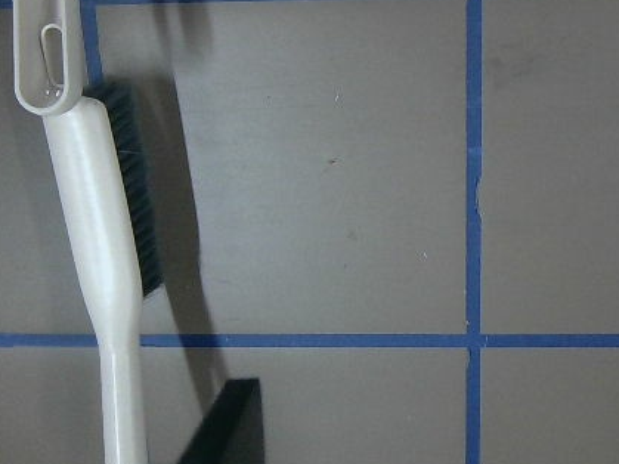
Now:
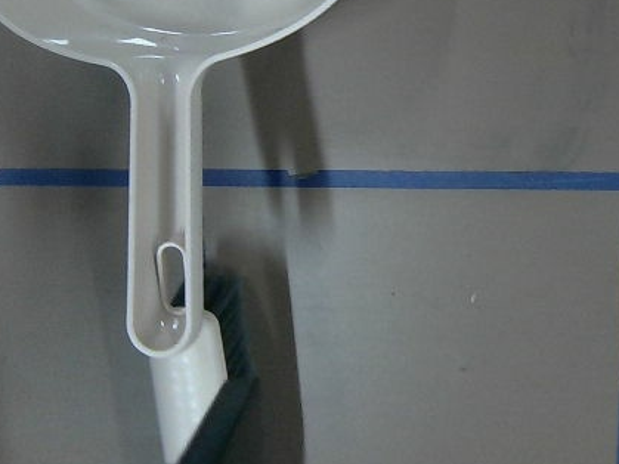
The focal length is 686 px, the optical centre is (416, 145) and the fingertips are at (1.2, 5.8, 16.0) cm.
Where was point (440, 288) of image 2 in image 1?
[309, 90]
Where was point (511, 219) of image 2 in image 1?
[367, 25]
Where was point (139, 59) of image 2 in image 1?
out of view
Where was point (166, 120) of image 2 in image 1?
out of view
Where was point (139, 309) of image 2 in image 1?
[26, 78]
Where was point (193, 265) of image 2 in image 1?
[71, 42]
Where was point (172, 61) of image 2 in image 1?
out of view
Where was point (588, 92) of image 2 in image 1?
out of view
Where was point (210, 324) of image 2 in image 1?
[98, 109]
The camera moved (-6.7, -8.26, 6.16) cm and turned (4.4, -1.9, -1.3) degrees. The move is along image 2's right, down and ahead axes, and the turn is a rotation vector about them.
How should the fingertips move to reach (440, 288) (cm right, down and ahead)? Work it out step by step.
In image 1: (309, 90)
Lens distortion: small
Without the rotation = (309, 90) rotated by (-4.4, 1.9, 1.3) degrees = (333, 141)
Disparity in y = 141 − 288 = -147 px
Pixels from centre = 141 − 145 = -4 px
Depth = (focal length × move down − pixels from centre × move ahead) / disparity = (686 × (-8.26) − (-4) × 6.16) / (-147) = (-5666.36 − (-24.64)) / (-147) = -5641.72 / (-147) = 38.4 cm
Right of the camera = (x − centre x) × depth / focal length = (440 − 416) × 38.4 / 686 = 1.3 cm
Down from the camera = (y − centre y) × depth / focal length = (288 − 145) × 38.4 / 686 = 8.0 cm
Offset = (right, down, depth) − fingertips = (1.3, 8.0, 38.4) − (1.2, 5.8, 16.0) = (0.1, 2.2, 22.4) cm
Between the fingers? no
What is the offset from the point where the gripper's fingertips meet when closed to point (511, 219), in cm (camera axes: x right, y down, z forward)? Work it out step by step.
In image 1: (367, 25)
Lens distortion: small
Without the rotation = (367, 25) rotated by (-4.4, 1.9, 1.3) degrees = (392, 78)
Disparity in y = 78 − 219 = -141 px
Pixels from centre = 78 − 145 = -67 px
Depth = (focal length × move down − pixels from centre × move ahead) / disparity = (686 × (-8.26) − (-67) × 6.16) / (-141) = (-5666.36 − (-412.72)) / (-141) = -5253.64 / (-141) = 37.3 cm
Right of the camera = (x − centre x) × depth / focal length = (511 − 416) × 37.3 / 686 = 5.2 cm
Down from the camera = (y − centre y) × depth / focal length = (219 − 145) × 37.3 / 686 = 4.0 cm
Offset = (right, down, depth) − fingertips = (5.2, 4.0, 37.3) − (1.2, 5.8, 16.0) = (4.0, -1.8, 21.3) cm
Between the fingers? no
